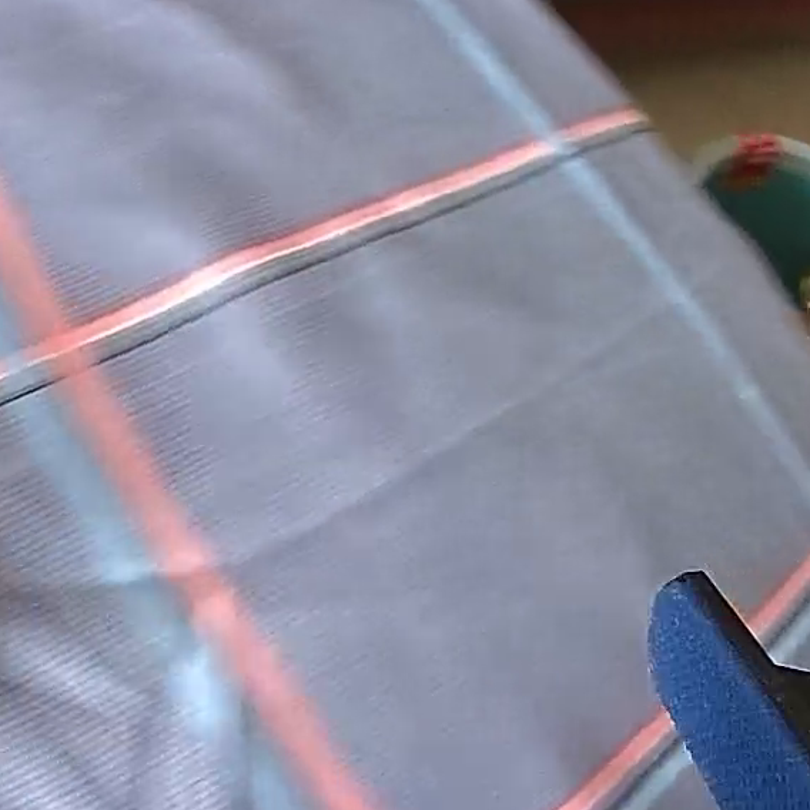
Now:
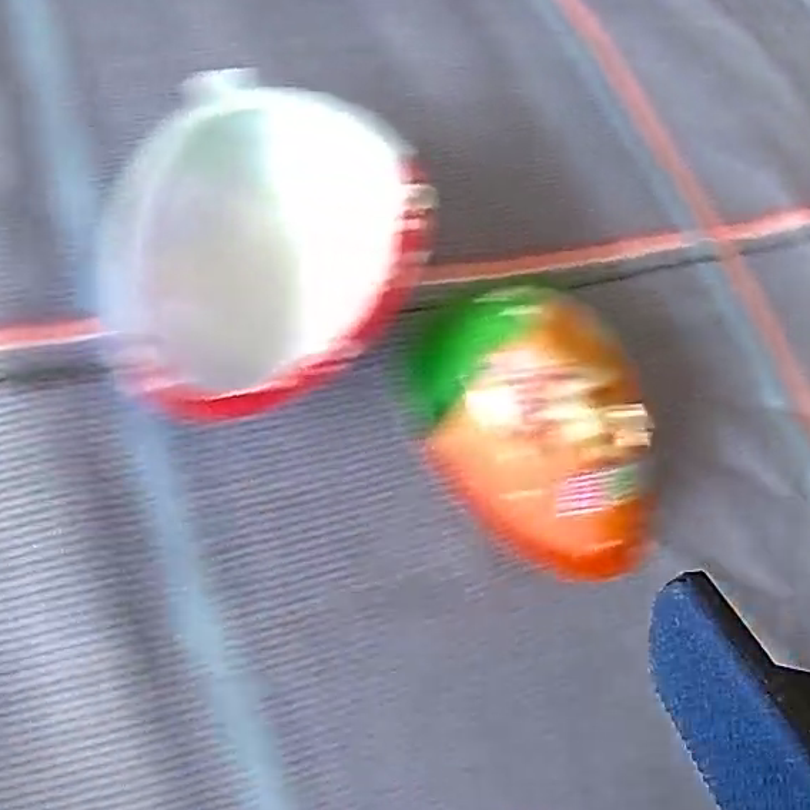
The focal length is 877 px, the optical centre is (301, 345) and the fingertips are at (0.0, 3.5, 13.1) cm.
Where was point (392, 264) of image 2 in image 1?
out of view
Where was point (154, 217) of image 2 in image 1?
out of view
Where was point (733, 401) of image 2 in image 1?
[42, 589]
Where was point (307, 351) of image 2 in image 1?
out of view
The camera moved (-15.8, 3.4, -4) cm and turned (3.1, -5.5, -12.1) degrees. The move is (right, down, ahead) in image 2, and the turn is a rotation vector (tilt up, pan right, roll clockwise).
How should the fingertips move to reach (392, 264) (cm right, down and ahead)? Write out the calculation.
Same point in image 1: out of view, so can't triangulate
Estimated depth ≈ 16.5 cm
Right of the camera = (x − centre x) × depth / focal length = (392 − 301) × 16.5 / 877 = 1.7 cm
Down from the camera = (y − centre y) × depth / focal length = (264 − 345) × 16.5 / 877 = -1.5 cm
From the fingertips = (right, down, depth) − fingertips = (1.7, -1.5, 16.5) − (0.0, 3.5, 13.1) = (1.7, -5.0, 3.4) cm
If I closed now, would that point be between the fingertips? no
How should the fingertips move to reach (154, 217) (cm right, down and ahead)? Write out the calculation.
Same point in image 1: out of view, so can't triangulate
Estimated depth ≈ 16.4 cm
Right of the camera = (x − centre x) × depth / focal length = (154 − 301) × 16.4 / 877 = -2.7 cm
Down from the camera = (y − centre y) × depth / focal length = (217 − 345) × 16.4 / 877 = -2.4 cm
From the fingertips = (right, down, depth) − fingertips = (-2.7, -2.4, 16.4) − (0.0, 3.5, 13.1) = (-2.7, -5.9, 3.3) cm
If I closed now, would that point be between the fingertips? no
